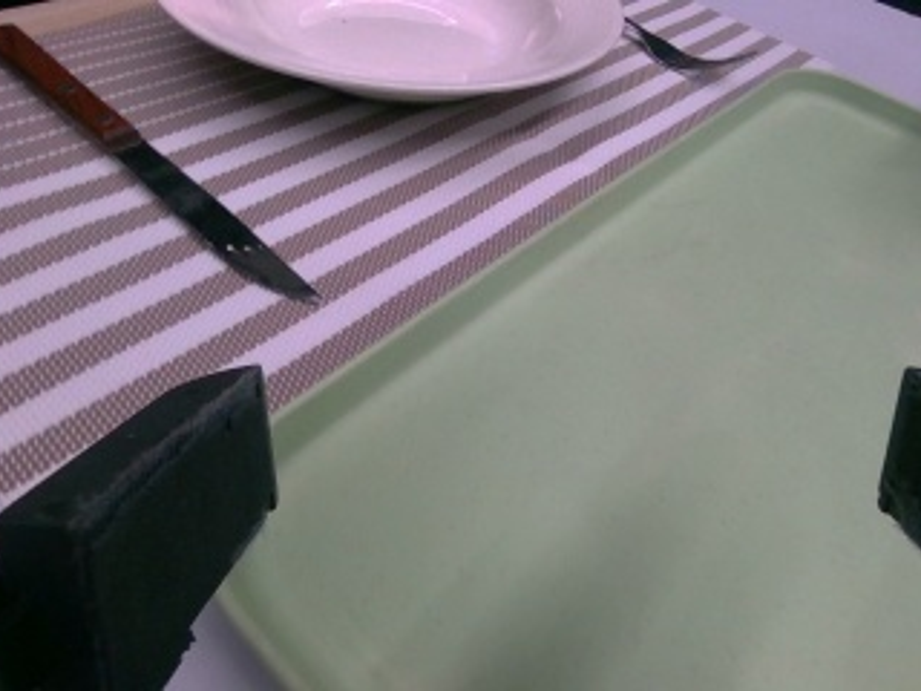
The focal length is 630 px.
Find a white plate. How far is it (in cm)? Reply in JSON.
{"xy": [384, 50], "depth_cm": 29.8}
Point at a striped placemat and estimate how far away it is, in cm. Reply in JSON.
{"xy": [79, 306], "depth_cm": 18.5}
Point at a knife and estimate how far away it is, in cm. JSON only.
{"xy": [231, 237], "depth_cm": 21.0}
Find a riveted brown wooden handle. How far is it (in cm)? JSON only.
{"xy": [1, 38], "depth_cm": 25.6}
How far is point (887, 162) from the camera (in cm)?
30.8
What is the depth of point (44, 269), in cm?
19.2
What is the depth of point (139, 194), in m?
0.219
